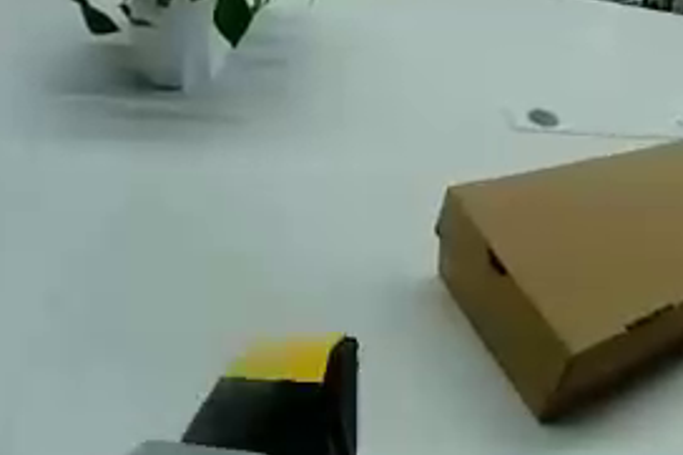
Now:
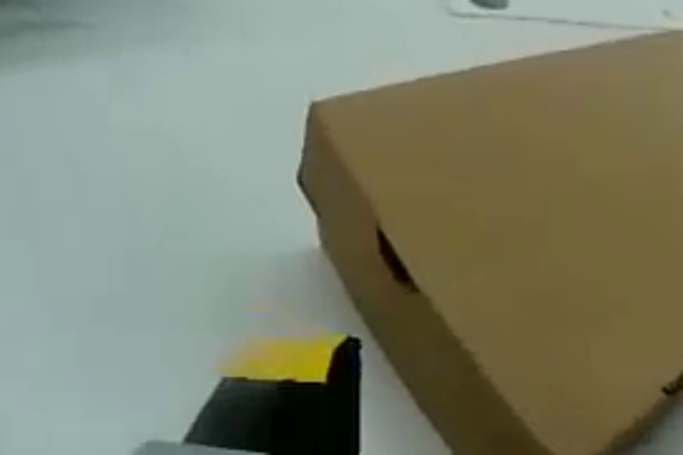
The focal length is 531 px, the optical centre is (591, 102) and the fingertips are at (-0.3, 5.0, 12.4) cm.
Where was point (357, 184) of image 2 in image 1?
[481, 228]
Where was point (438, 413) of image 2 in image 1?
[504, 356]
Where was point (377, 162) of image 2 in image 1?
[491, 218]
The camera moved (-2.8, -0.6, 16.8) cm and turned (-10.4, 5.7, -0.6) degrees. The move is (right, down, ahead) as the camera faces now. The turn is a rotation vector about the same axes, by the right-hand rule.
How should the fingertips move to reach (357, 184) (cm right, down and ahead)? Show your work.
In image 1: (481, 228)
Lens distortion: too large to triangulate
Depth by eye ≈ 16.0 cm
Right of the camera ≈ -7.6 cm
Down from the camera ≈ 2.7 cm
Offset = (right, down, depth) − fingertips = (-7.6, 2.7, 16.0) − (-0.3, 5.0, 12.4) = (-7.3, -2.3, 3.6) cm
Between the fingers? no
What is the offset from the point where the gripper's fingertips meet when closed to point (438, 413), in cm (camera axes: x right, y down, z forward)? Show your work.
In image 1: (504, 356)
Lens distortion: large, but it has little effect on this depth
Without the rotation = (504, 356) rotated by (10.4, -5.7, 0.6) degrees = (454, 249)
Shift in y = 249 − 413 = -164 px
Pixels from centre = 249 − 102 = 147 px
Depth = (focal length × move down − pixels from centre × move ahead) ÷ shift = (531 × (-0.6) − 147 × 16.8) ÷ (-164) = (-318.6 − 2469.6) ÷ (-164) = -2788.2 ÷ (-164) = 17.0 cm
Right of the camera ≈ -5.8 cm
Down from the camera ≈ 11.8 cm
Offset = (right, down, depth) − fingertips = (-5.8, 11.8, 17.0) − (-0.3, 5.0, 12.4) = (-5.5, 6.8, 4.6) cm
Between the fingers? no
